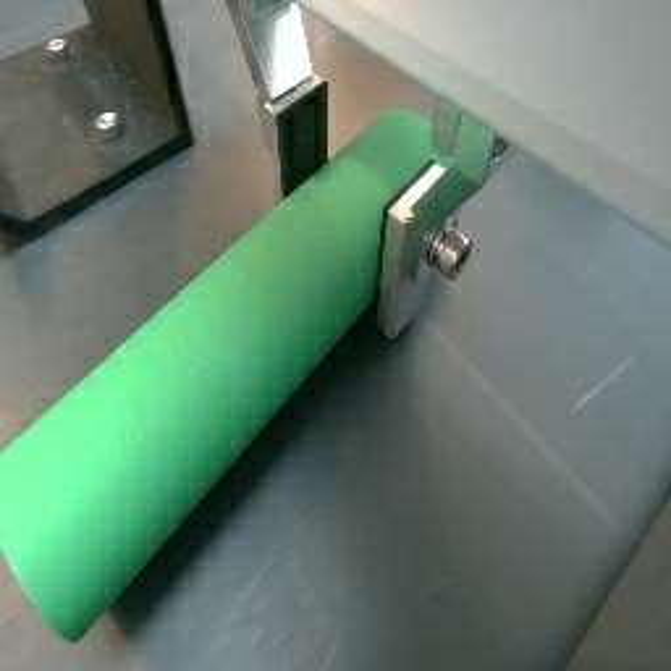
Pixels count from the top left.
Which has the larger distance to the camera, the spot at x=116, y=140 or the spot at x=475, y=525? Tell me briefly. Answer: The spot at x=116, y=140 is further.
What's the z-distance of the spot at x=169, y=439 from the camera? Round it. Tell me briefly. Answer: It's roughly 4in from the lens.
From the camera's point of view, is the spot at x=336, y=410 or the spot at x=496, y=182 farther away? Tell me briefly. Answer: It would be the spot at x=496, y=182.
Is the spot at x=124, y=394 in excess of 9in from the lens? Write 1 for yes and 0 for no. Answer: 0
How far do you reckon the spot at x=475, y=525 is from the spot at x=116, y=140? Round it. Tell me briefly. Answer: Roughly 8in in a straight line.
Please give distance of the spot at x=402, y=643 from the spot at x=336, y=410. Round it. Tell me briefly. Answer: Looks like 2in.
